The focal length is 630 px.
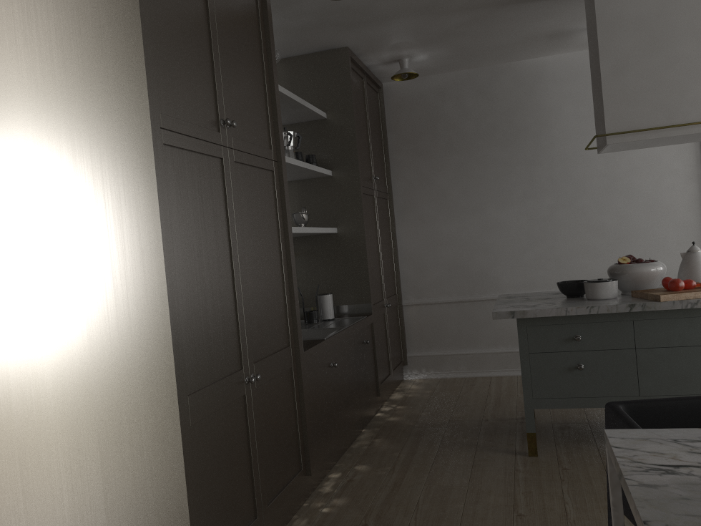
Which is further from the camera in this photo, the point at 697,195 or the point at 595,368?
the point at 697,195

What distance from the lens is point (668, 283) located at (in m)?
2.92

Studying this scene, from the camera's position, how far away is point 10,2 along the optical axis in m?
1.87

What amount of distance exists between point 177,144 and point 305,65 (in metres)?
2.39

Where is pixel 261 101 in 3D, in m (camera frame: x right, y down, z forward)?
(-0.37, -0.67, 2.64)

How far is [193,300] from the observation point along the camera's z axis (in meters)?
1.97

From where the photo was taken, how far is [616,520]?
1.55 m

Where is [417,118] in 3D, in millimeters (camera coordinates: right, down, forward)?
(527, -1140, 5005)

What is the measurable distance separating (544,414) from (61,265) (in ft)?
9.49

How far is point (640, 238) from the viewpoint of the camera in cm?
462

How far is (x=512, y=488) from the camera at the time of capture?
2.72 m

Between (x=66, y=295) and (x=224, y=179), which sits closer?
(x=66, y=295)

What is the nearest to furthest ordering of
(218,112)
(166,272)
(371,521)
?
(166,272) → (218,112) → (371,521)

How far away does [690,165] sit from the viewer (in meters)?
4.52

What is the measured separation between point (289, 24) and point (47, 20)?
193cm

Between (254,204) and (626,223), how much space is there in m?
3.22

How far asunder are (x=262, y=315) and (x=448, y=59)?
2882 millimetres

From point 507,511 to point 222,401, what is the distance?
1.23 meters

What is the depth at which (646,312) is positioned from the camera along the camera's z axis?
2915 millimetres

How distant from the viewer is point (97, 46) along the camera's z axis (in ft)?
5.90

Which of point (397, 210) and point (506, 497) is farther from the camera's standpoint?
point (397, 210)

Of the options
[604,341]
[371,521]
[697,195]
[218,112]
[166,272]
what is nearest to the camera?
[166,272]

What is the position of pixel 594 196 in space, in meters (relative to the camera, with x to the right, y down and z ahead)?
(1.80, -0.49, 4.69)
